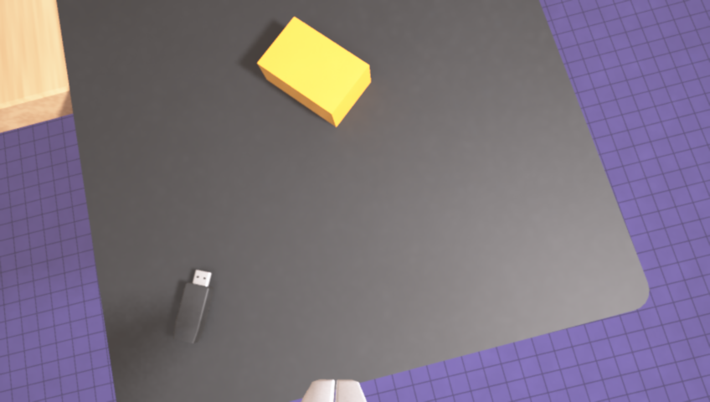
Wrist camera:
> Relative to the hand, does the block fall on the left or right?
Left
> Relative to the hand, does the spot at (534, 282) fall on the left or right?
Right
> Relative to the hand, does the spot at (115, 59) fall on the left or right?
Left
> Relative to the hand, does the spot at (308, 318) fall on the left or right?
Left
